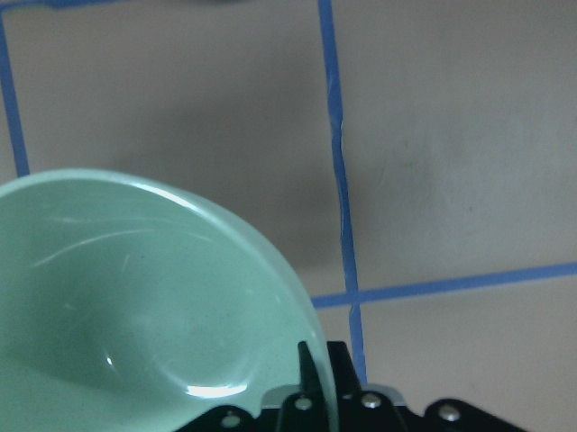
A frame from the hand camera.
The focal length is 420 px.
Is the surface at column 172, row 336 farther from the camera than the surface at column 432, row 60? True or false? False.
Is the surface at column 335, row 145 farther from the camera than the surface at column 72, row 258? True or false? True.
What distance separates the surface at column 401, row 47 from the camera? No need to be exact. ~32 cm.
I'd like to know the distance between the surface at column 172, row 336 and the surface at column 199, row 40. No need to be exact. ~22 cm.
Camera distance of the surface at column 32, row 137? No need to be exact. ~32 cm.
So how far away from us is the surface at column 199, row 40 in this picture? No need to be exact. ~31 cm.
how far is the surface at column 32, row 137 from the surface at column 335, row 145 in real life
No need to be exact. ~23 cm.
